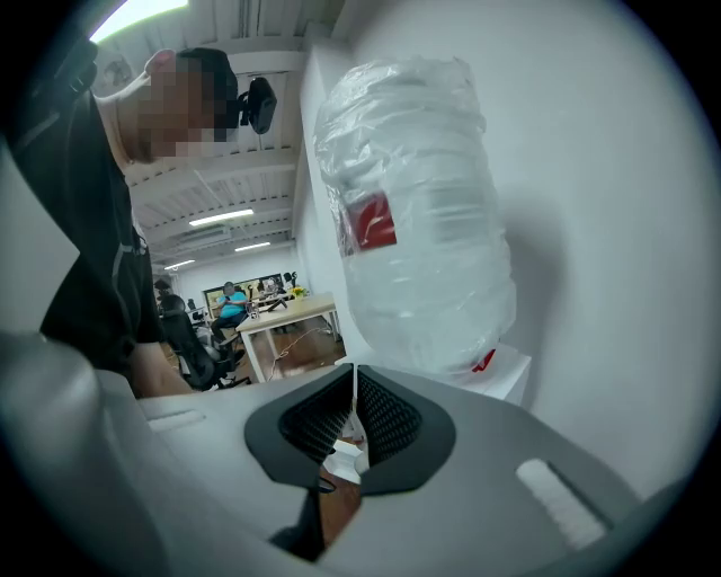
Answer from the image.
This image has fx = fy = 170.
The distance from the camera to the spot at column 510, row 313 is 18.4 centimeters.
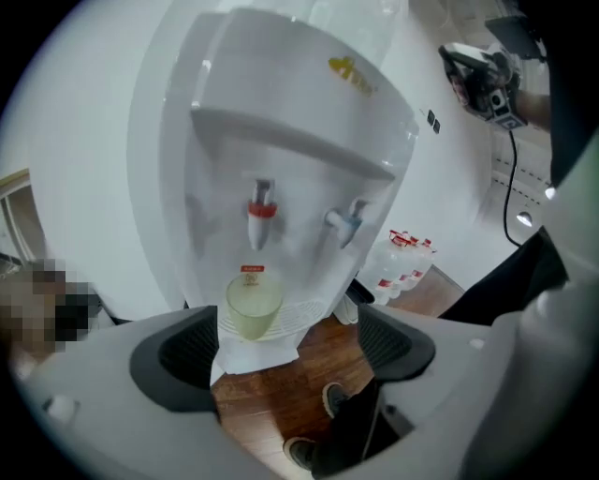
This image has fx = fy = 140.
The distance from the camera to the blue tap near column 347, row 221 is 19.1 centimeters.
